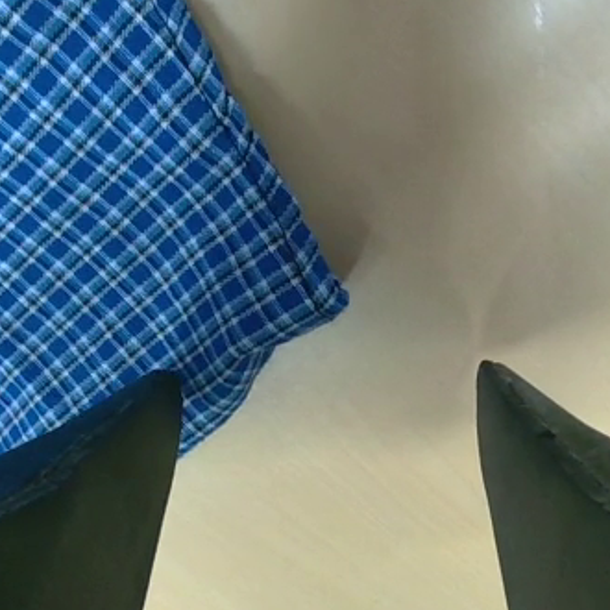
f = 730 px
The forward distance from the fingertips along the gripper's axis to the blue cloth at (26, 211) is 0.025 metres.
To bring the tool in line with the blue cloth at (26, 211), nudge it left.
